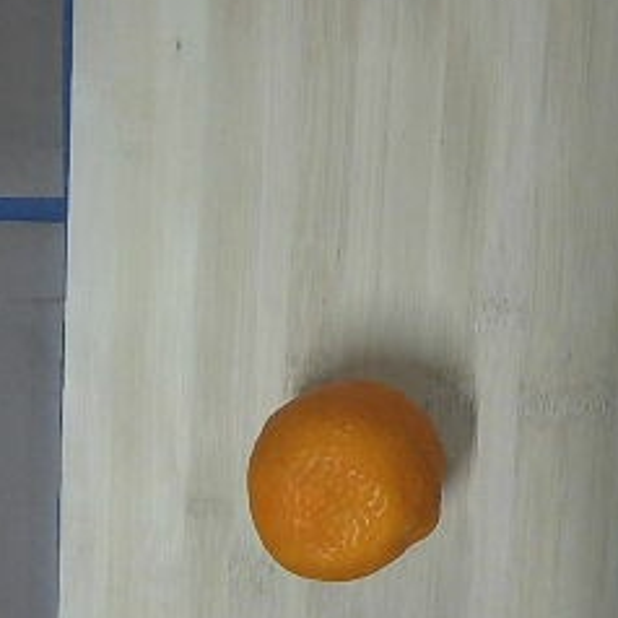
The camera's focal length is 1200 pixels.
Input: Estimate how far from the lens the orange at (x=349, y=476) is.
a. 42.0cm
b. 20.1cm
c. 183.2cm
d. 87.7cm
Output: a
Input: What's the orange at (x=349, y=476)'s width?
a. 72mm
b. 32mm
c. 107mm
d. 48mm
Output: a
